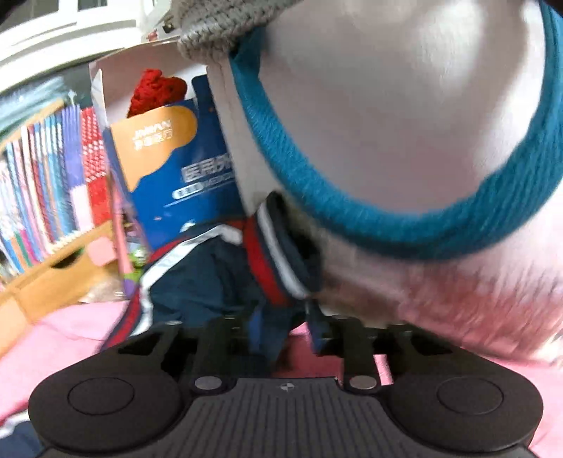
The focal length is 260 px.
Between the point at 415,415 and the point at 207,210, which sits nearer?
the point at 415,415

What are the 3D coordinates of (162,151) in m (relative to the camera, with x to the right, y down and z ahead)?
(-0.108, -0.080, 0.202)

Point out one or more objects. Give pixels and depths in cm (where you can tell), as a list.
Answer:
- teal band (375, 225)
- blue carton (175, 183): 21.4 cm

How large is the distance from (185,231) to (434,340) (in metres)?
0.21

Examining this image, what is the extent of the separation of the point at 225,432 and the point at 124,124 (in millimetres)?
229

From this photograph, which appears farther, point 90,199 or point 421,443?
point 90,199

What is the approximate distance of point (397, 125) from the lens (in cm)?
9.7

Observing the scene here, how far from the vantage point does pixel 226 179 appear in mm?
235

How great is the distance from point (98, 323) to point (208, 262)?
0.18 m

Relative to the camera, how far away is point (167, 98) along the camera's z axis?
0.20 metres

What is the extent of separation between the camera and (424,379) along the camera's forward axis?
0.173 ft

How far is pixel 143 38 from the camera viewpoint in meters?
0.47

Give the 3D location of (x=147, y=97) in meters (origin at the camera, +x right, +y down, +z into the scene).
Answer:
(-0.125, -0.131, 0.186)

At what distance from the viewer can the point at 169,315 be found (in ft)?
0.64

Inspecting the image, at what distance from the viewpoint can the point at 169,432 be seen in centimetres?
3.8

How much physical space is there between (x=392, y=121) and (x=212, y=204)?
17.8cm

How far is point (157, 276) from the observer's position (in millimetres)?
208

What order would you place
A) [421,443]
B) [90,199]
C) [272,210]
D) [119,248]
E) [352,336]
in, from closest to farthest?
1. [421,443]
2. [352,336]
3. [272,210]
4. [119,248]
5. [90,199]
